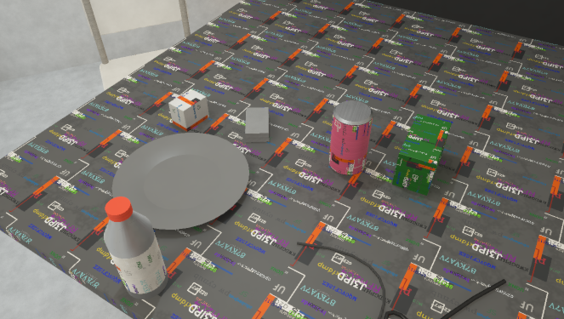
1. Which sits in front relative to the camera, the block at (257, 124) or the can at (350, 137)?
A: the can B: the block
A
2. Could you check which is nearer to the camera, the spot at pixel (206, 63) or the plate at (183, 179)?
A: the plate at (183, 179) B: the spot at pixel (206, 63)
A
3. Less than 200 centimeters between the lens and the spot at pixel (122, 182)?
A: No B: Yes
B
4. the spot at pixel (199, 172) further than 100 centimeters from cam
A: Yes B: No
B
5. Quick one: depth of the spot at pixel (202, 117)?
A: 93.4 centimeters B: 202.7 centimeters
A
